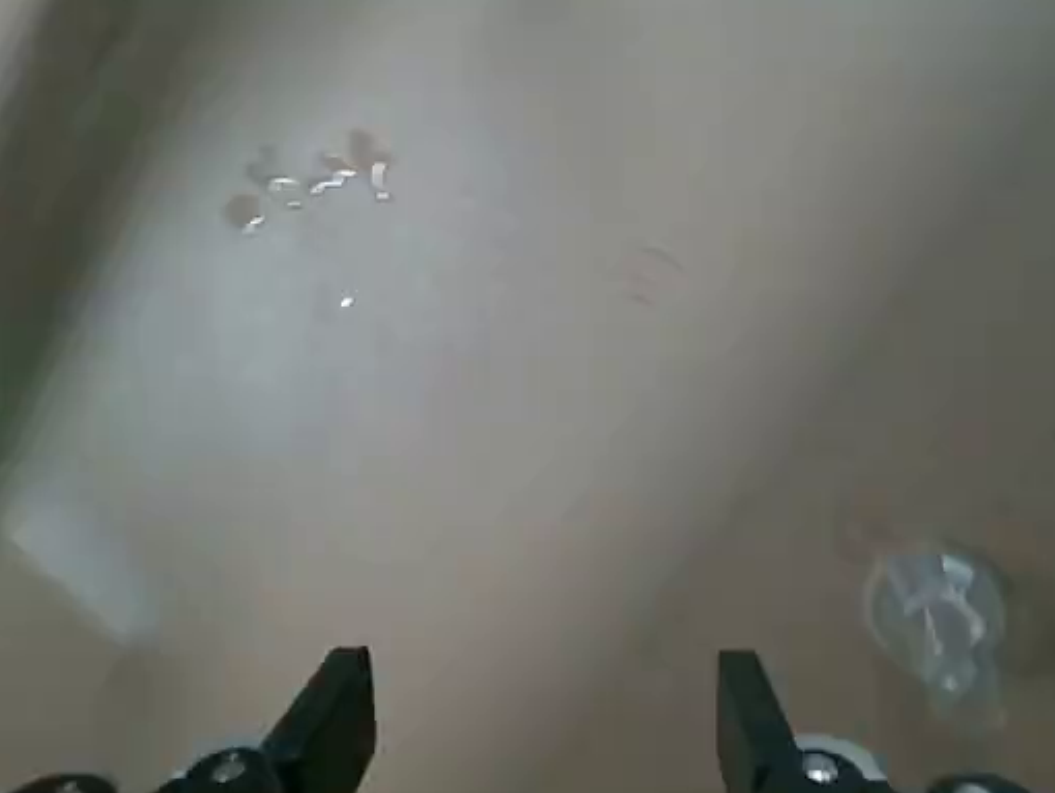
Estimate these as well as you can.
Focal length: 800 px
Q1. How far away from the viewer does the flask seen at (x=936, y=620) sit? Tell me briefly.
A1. The depth is 52.7 centimeters.

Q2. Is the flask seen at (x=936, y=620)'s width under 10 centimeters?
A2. yes

